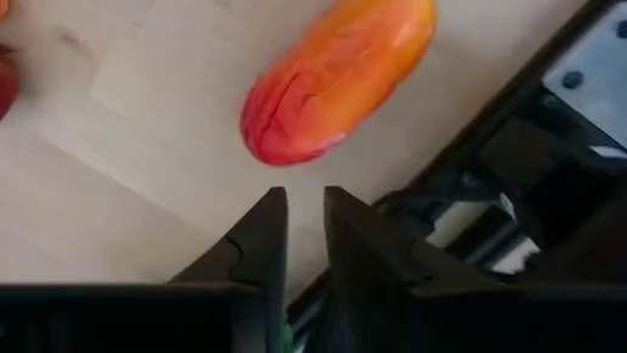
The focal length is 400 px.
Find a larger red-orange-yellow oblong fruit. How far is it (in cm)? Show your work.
Pixel: (332, 79)
Opposite edges: (305, 36), (376, 107)
Size in pixels = sqrt((376 - 305)**2 + (107 - 36)**2) = 100 px
True size ~ 4.9 cm
Distance from the camera = focal length * true size / size in pixels = 400 * 4.9 / 100 = 19.6 cm
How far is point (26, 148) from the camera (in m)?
0.270
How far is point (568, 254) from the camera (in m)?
0.144
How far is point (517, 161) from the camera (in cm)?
20.8
